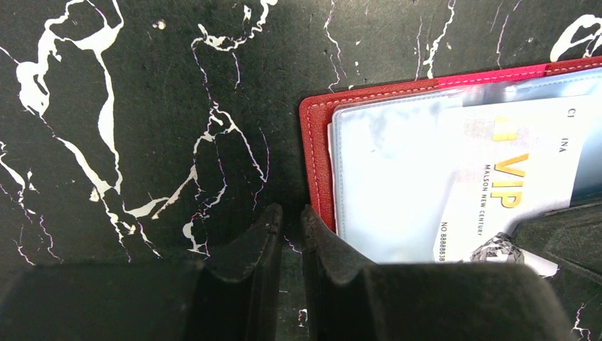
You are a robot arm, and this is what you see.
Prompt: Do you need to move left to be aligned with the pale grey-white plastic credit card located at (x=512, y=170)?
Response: no

